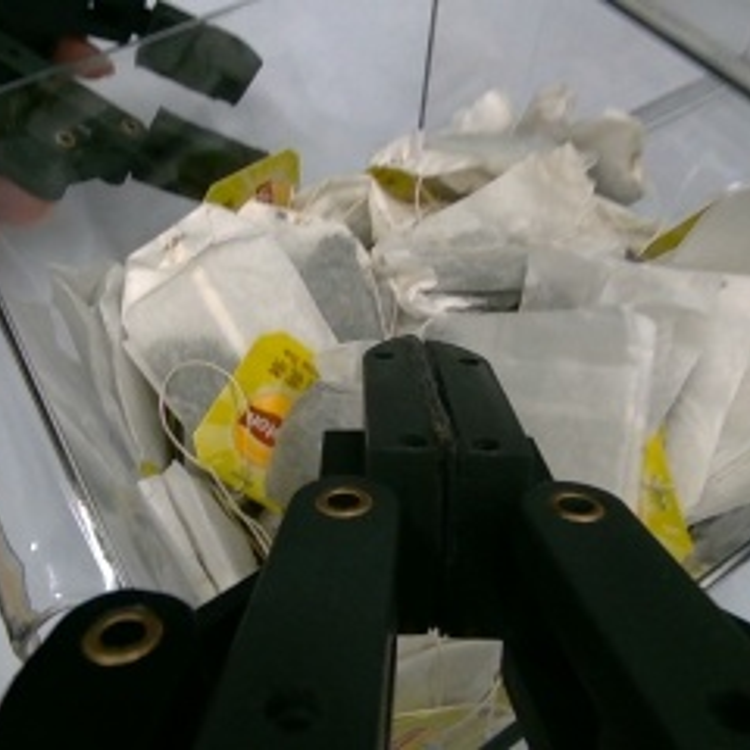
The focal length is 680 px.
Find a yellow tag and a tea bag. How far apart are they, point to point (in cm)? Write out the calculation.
Yellow tag: at (276, 373), depth: about 13.8 cm
Tea bag: at (570, 357), depth: about 12.6 cm
Gap in the image plane: about 5.6 cm
Depth gap = 13.8 - 12.6 = 1.2 cm
Total distance = sqrt(gap in the image plane^2 + depth gap^2) = sqrt(5.6^2 + 1.2^2) = 5.7 cm
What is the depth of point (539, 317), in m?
0.131
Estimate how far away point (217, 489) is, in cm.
13.7
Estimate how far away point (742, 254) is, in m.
0.141
